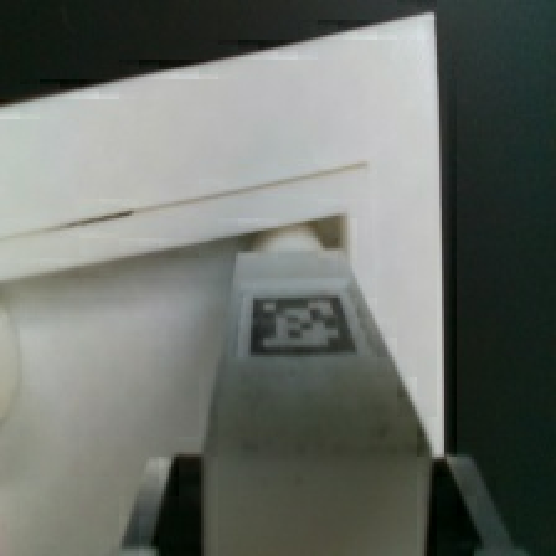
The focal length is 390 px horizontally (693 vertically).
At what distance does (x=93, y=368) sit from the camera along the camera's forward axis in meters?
0.142

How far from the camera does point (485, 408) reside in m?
0.151

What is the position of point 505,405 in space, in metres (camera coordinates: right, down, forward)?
(0.086, 0.029, 0.151)

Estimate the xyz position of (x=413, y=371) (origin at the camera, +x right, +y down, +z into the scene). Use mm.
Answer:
(39, 16, 117)

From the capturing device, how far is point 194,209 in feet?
0.360

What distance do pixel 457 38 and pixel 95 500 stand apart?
6.33 inches

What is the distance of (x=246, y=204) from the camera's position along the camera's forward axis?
0.110 meters

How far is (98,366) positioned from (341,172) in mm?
96

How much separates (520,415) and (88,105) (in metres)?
0.161

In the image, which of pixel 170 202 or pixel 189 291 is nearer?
pixel 170 202

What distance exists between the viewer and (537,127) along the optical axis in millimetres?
138

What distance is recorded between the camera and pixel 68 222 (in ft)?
0.360

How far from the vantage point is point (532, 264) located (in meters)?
0.144

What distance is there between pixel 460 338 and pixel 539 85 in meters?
0.056

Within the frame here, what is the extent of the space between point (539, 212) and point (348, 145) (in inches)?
3.22

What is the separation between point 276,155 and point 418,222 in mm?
41

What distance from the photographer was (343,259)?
11.3 cm

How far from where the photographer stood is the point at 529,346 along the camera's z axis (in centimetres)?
14.8

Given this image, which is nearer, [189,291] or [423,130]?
[423,130]

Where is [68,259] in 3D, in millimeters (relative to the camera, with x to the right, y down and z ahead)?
(-60, -2, 111)

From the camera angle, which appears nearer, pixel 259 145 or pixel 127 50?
pixel 259 145
